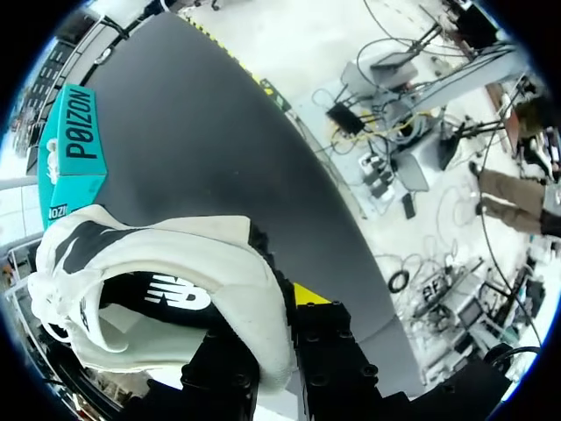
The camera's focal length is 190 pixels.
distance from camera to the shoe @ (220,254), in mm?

77mm.

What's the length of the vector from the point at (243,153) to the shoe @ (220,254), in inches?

9.6in.

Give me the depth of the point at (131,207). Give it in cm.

30.7cm.

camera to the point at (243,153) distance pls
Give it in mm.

288mm.

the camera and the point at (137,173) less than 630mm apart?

Yes.

